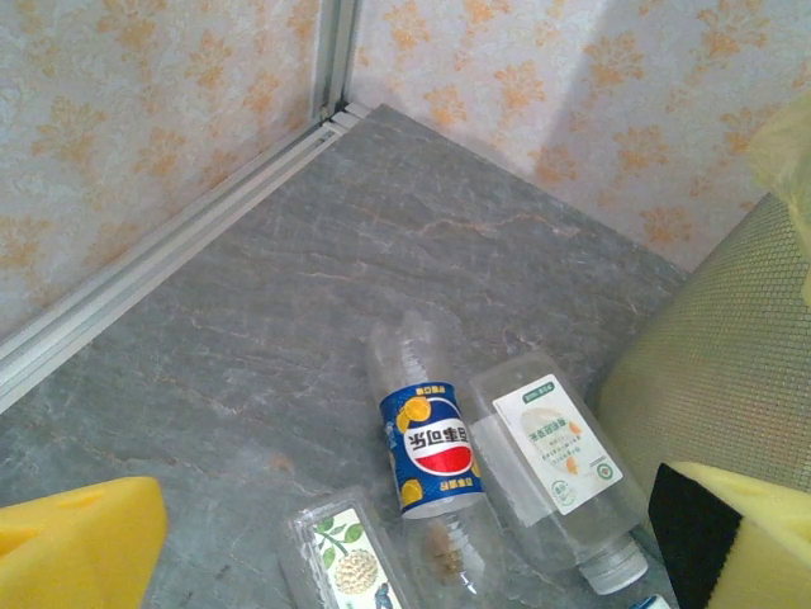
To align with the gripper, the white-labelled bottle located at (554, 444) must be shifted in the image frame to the left.
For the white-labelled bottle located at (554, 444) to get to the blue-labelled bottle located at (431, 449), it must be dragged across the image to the left.
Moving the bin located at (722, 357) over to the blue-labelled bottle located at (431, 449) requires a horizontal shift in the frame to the left.
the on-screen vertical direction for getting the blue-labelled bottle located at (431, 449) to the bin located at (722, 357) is up
